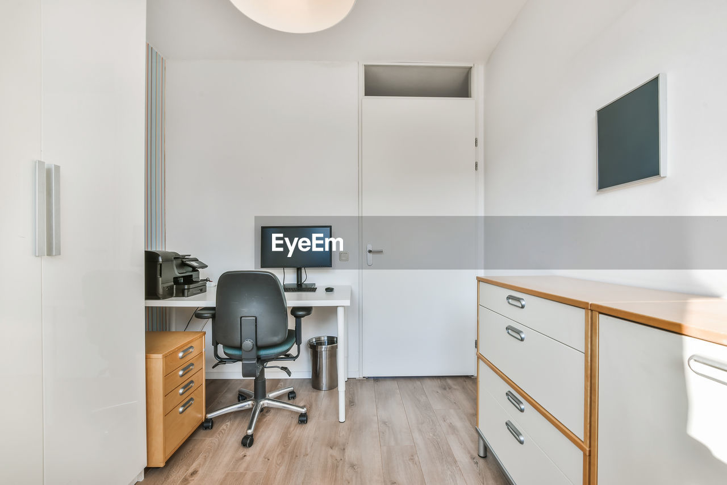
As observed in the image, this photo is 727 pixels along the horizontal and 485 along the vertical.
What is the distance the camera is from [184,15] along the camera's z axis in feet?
6.89

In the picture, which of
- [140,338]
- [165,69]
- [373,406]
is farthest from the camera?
[165,69]

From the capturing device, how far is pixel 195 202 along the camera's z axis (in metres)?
2.64

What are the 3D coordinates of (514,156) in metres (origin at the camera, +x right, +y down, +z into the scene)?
(1.10, -0.63, 2.17)

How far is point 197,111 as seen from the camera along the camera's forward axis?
2.63 m

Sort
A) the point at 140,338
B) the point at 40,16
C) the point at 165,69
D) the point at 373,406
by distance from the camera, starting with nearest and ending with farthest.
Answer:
1. the point at 40,16
2. the point at 140,338
3. the point at 373,406
4. the point at 165,69

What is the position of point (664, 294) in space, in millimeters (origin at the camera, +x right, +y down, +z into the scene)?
(1023, 178, 1009)

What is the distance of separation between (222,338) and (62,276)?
2.92 ft

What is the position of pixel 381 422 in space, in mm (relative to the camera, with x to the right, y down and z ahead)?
(122, 1194, 1967)

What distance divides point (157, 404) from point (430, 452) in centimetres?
148

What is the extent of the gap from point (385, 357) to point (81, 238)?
88.2 inches

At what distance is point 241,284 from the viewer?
1.76 meters

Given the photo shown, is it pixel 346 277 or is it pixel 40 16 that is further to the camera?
pixel 346 277

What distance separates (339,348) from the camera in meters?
1.99

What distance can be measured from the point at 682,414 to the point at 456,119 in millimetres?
2525

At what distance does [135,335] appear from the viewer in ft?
4.69

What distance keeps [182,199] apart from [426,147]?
2.23m

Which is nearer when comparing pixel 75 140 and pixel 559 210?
pixel 75 140

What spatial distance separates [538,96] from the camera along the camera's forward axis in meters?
1.87

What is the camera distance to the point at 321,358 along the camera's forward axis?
241 centimetres

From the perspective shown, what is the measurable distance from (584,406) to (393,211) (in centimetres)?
197

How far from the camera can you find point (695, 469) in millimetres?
611
